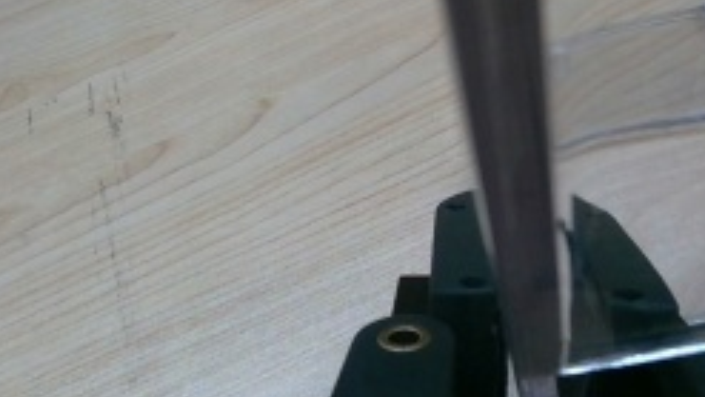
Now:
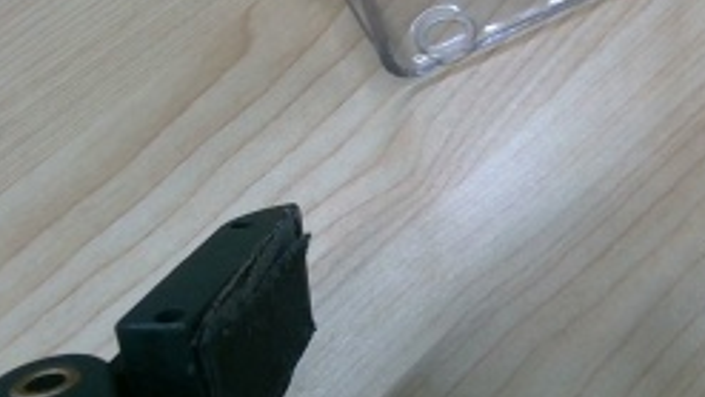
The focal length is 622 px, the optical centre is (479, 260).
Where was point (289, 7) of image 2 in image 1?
hidden
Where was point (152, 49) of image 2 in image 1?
[319, 325]
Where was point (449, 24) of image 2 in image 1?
out of view
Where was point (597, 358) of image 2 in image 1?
out of view
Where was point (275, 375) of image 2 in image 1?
on the gripper
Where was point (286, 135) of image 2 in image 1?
out of view
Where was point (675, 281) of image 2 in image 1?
out of view
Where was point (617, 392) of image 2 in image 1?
out of view
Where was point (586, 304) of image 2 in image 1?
out of view
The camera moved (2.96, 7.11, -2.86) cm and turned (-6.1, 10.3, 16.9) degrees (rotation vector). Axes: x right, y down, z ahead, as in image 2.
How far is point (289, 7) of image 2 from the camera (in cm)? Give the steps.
In image 1: hidden, so can't triangulate
Depth by eye ≈ 16.7 cm
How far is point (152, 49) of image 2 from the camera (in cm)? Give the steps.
In image 1: (319, 325)
Lens distortion: small
With the camera's turn undone = (319, 325) rotated by (6.1, -10.3, -16.9) degrees = (215, 324)
Shift in y = 324 - 49 = 275 px
Pixels from centre = 324 - 260 = 64 px
Depth = (focal length × move down - pixels from centre × move ahead) / shift = (622 × 7.11 - 64 × (-2.86)) / 275 = (4422.42 - (-183.04)) / 275 = 4605.46 / 275 = 16.7 cm
